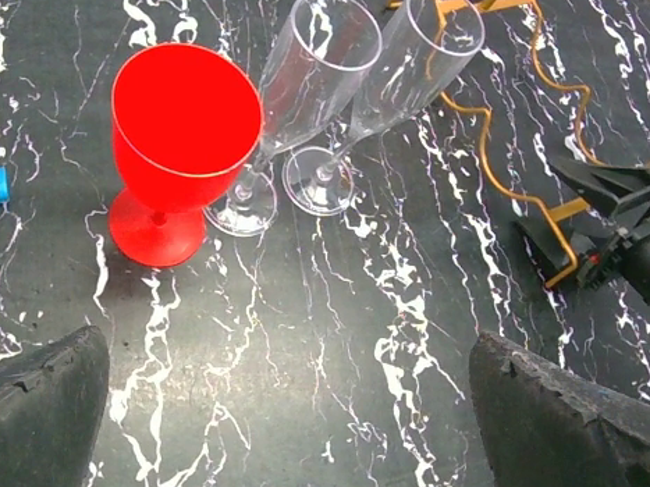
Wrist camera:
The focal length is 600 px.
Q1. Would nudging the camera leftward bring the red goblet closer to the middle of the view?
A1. Yes

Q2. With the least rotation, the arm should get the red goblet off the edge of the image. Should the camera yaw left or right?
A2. Right

